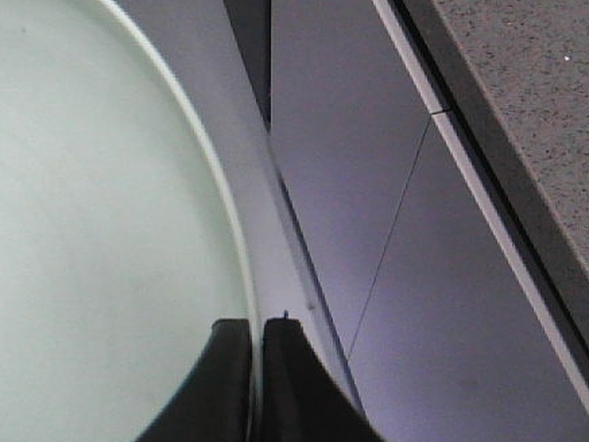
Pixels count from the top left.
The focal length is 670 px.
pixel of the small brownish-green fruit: Small brownish-green fruit not found.
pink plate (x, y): No pink plate visible.
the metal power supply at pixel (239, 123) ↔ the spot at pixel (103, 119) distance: Metal power supply not found.
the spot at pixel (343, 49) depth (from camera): 70.2 cm.
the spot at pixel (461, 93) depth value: 48.0 cm.
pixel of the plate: (6, 236)
